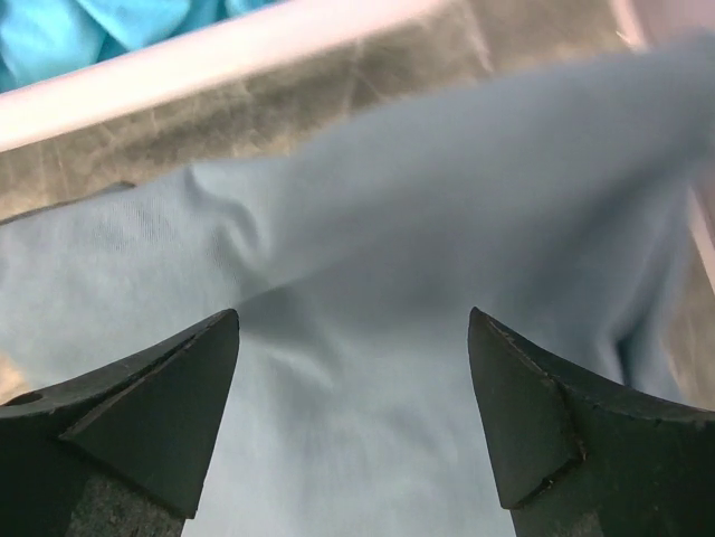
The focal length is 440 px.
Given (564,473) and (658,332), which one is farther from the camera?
(658,332)

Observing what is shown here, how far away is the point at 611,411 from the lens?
2.59 inches

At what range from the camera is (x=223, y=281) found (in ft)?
0.633

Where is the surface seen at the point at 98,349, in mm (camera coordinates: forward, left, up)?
(199, 122, -38)

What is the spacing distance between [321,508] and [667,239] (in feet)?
0.656

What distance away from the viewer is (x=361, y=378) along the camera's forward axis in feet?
0.640

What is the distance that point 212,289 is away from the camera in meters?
0.194

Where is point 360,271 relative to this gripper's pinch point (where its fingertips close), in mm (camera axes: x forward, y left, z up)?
(40, -3, 16)

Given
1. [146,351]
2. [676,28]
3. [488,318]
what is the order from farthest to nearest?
[676,28], [488,318], [146,351]

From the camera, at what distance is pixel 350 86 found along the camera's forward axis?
200 millimetres

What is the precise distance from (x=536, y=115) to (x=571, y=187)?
0.035 m

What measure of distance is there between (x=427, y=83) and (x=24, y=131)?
6.00 inches

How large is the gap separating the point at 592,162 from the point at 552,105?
1.21 inches

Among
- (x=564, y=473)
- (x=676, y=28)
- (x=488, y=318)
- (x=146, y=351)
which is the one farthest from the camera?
(x=676, y=28)

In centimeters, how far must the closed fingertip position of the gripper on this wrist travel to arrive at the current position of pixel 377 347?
4.8

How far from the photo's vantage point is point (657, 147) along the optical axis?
0.634 ft

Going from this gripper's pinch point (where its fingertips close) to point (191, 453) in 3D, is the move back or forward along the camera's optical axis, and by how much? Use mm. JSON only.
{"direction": "back", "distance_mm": 39}

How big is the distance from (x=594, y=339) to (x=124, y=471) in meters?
0.189

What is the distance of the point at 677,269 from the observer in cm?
20.7

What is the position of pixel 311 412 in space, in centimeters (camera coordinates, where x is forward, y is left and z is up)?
(19.8, 2.5, -6.6)

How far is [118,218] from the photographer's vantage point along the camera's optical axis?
0.196 meters

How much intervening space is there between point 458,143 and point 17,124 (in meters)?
0.153

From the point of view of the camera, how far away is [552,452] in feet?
0.261

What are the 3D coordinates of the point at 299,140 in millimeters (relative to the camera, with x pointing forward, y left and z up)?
(201, 31, 58)

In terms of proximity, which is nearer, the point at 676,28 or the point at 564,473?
the point at 564,473

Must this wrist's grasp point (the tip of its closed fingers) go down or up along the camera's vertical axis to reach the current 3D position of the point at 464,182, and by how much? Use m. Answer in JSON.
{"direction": "up", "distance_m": 0.055}
